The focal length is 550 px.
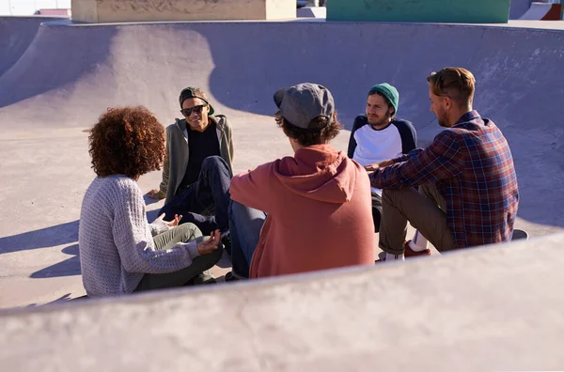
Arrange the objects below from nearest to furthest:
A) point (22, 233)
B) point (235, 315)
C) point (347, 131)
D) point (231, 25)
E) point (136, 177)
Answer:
1. point (235, 315)
2. point (136, 177)
3. point (22, 233)
4. point (347, 131)
5. point (231, 25)

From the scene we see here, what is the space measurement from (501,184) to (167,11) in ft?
34.1

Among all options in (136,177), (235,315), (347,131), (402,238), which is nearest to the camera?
(235,315)

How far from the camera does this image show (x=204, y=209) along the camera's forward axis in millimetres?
3951

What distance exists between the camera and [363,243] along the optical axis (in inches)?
83.6

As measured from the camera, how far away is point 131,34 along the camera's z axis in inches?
397

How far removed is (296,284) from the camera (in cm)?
104

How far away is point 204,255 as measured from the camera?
2.87 meters

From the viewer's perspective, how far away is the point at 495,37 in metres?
9.02

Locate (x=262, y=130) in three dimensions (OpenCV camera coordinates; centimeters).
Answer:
(-28, -83, 808)

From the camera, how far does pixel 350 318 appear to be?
3.22 feet

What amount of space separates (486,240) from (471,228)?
0.09 metres

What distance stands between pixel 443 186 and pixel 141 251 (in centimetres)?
155

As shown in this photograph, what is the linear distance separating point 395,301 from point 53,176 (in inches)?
216

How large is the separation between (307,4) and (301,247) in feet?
88.3

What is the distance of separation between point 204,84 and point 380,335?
911 centimetres

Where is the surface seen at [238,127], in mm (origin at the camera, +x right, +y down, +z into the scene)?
(-670, -900, 8375)

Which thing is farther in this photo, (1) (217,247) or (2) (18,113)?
(2) (18,113)

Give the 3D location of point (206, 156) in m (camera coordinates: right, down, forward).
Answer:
(-0.60, -0.23, 4.31)

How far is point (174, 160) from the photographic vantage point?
4.28 metres

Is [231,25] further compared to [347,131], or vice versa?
[231,25]

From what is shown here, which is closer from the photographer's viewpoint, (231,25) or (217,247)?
(217,247)

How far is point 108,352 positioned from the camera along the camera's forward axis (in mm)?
881
